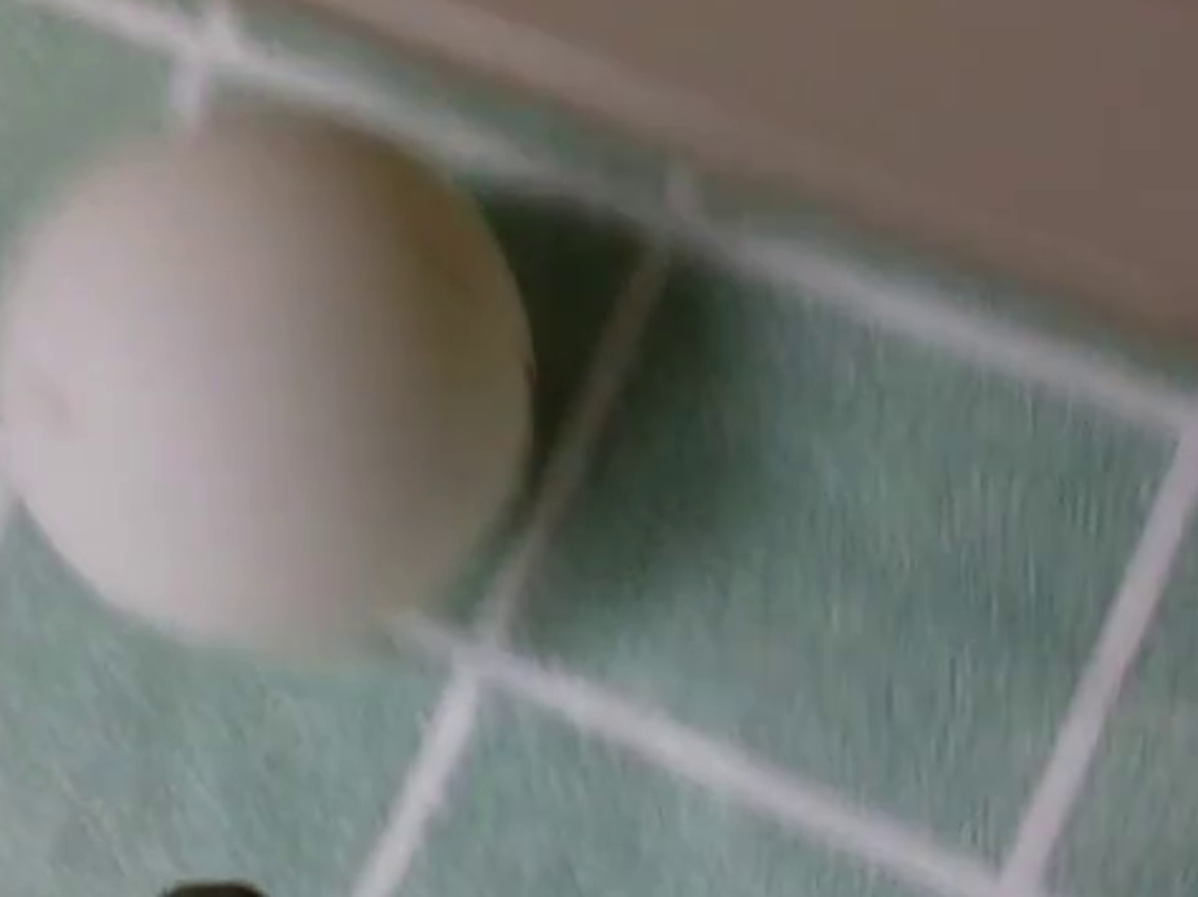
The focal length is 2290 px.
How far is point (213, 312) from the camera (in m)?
0.164
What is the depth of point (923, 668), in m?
0.181
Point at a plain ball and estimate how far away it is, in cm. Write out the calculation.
Pixel: (261, 314)
Edges: (264, 109), (264, 648)
Apparent size = 648 - 109 = 539 px
Actual size: about 4.1 cm
Depth = focal length * actual size / apparent size = 2290 * 4.1 / 539 = 17.4 cm
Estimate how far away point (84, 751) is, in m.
0.194
